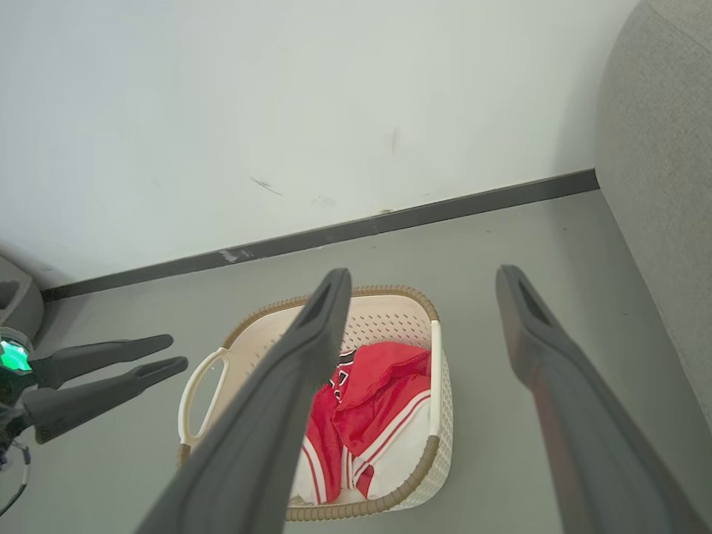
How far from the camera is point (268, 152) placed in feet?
1.984

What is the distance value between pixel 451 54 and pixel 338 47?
141 millimetres

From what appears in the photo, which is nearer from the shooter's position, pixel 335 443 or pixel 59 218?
pixel 335 443

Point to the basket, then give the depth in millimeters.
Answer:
[389,294], 420 millimeters

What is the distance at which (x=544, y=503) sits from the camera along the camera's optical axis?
0.354 metres

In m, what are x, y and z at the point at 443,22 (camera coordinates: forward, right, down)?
(0.411, 0.102, -0.286)

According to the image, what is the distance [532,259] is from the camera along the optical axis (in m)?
0.533

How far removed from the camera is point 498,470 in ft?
1.283

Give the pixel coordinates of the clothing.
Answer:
(381, 392)

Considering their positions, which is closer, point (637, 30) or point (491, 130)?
point (637, 30)

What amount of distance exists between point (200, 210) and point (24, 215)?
40.5cm

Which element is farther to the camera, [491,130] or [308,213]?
[308,213]

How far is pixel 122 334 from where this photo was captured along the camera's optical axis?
0.851m

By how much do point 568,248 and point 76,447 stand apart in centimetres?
90.9

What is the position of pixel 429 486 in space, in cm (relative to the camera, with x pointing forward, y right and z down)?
(33.1, 6.7, 20.2)

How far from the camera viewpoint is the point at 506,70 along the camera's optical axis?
43.9 centimetres

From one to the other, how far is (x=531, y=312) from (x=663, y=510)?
46mm

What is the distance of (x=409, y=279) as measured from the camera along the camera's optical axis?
2.008ft

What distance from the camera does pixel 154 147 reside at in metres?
0.631
